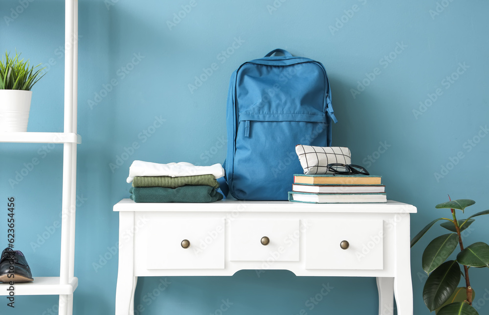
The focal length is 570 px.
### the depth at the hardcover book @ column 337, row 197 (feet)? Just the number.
5.0

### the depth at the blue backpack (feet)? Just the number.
5.5

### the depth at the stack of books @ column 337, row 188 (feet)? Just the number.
5.0

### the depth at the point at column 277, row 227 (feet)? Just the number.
4.9

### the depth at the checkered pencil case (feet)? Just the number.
5.2

